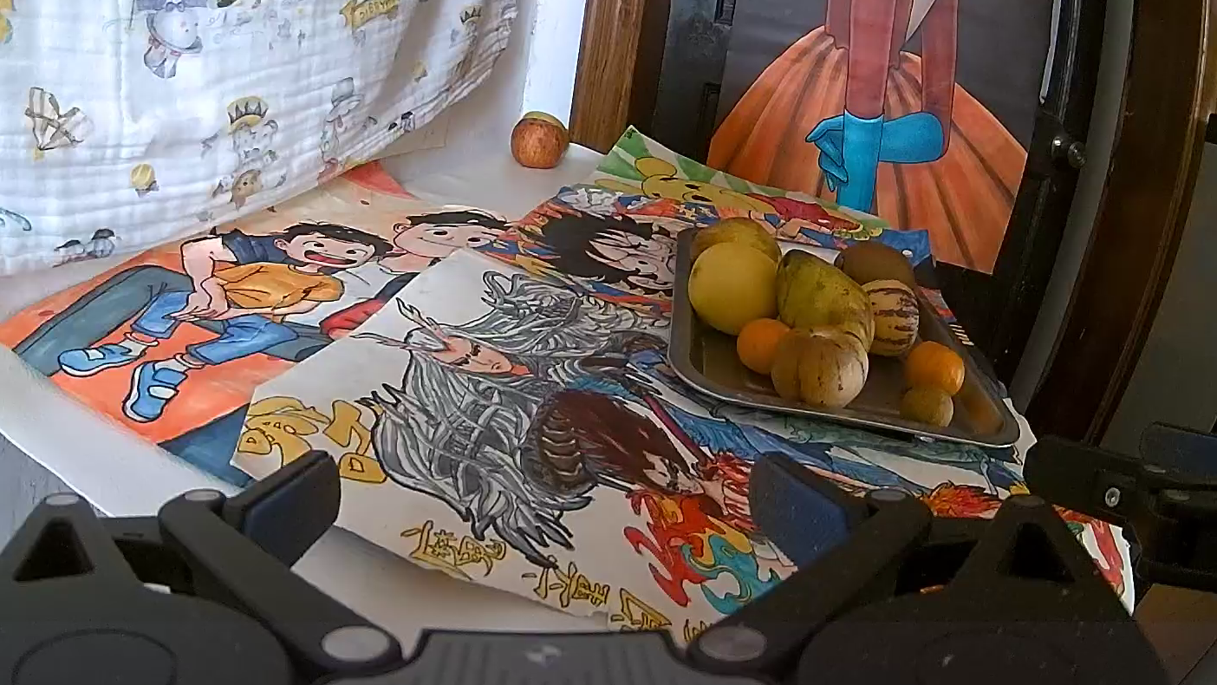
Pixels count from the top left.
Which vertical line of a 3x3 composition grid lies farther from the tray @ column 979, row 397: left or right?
Left.

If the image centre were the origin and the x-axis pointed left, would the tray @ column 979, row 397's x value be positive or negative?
Negative.

